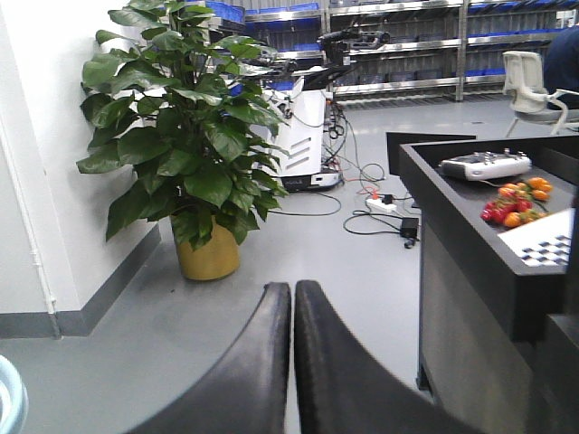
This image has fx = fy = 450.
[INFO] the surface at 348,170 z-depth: 3777 millimetres.
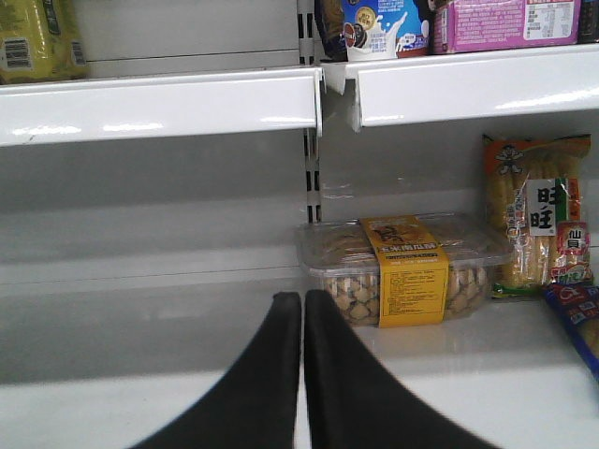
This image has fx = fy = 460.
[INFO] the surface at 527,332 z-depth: 515 millimetres.
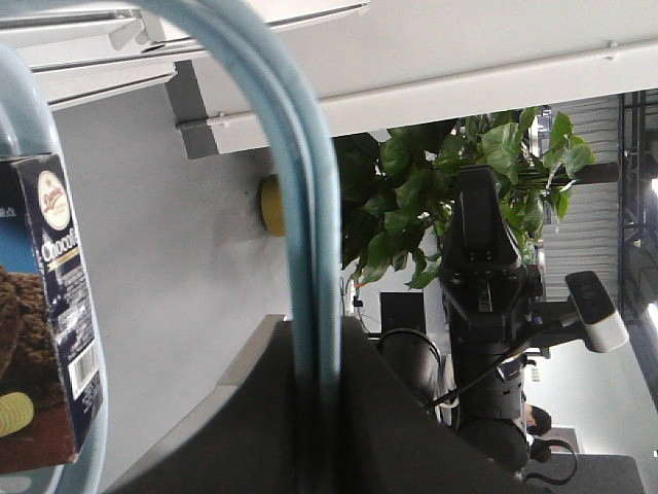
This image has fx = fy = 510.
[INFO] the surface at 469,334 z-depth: 380 millimetres.
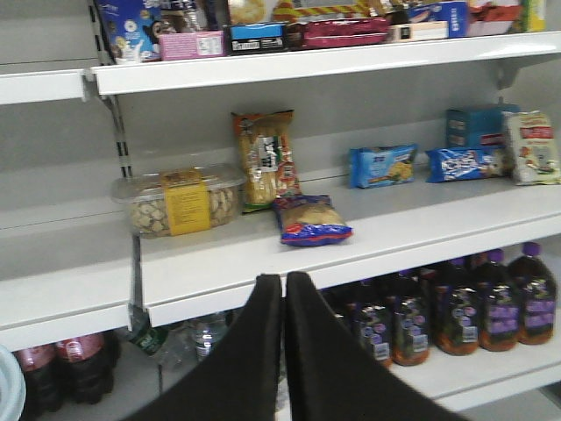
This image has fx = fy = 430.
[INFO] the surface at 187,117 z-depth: 882 millimetres.
